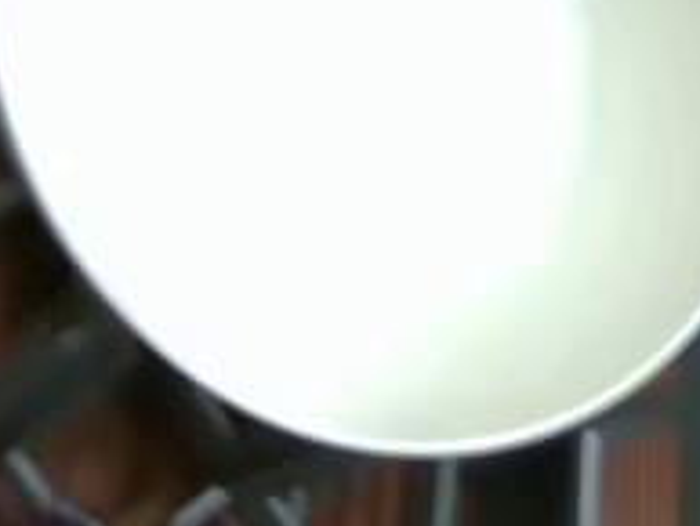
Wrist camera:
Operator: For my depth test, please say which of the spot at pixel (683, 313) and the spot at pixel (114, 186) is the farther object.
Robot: the spot at pixel (683, 313)
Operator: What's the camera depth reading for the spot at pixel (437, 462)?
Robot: 0.283 meters
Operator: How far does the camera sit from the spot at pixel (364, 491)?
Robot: 0.275 meters
